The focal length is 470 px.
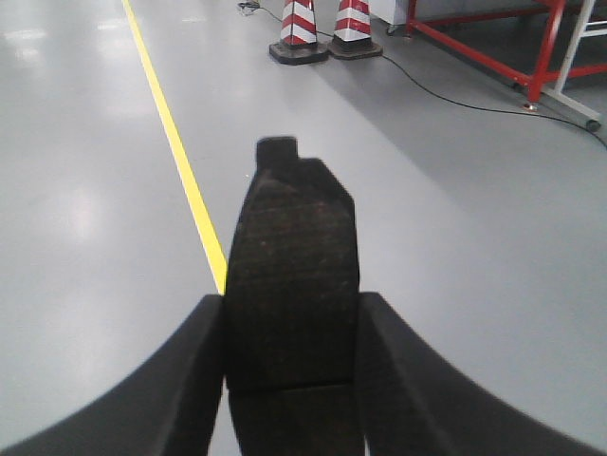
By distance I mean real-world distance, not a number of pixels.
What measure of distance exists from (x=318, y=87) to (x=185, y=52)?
110.7 centimetres

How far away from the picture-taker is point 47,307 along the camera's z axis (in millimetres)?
1461

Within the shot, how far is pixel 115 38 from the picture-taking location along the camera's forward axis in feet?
11.744

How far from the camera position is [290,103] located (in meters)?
2.665

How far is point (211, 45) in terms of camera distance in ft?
11.303

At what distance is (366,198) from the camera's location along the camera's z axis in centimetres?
192.5

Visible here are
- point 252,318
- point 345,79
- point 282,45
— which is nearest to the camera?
point 252,318

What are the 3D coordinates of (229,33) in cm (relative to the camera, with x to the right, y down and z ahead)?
(-48.0, -136.4, 367.6)

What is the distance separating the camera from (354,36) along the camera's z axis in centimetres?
322.8

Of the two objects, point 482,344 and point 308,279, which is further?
point 482,344

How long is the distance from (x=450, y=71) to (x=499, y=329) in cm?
208.7

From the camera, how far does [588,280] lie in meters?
1.540

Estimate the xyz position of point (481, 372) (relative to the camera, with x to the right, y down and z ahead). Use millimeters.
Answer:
(511, 443, 1264)

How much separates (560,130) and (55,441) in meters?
2.727

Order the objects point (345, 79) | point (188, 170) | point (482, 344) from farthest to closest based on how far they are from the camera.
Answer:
point (345, 79) → point (188, 170) → point (482, 344)

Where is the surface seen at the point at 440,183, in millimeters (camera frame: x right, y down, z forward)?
(640, -103, 2008)

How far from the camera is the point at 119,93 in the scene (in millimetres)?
2764

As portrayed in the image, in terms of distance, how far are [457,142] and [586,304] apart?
3.459ft

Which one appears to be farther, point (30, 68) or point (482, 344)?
point (30, 68)

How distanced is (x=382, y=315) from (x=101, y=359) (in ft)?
4.504

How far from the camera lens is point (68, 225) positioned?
1782 millimetres

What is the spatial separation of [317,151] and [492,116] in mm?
1030

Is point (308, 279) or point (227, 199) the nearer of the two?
point (308, 279)
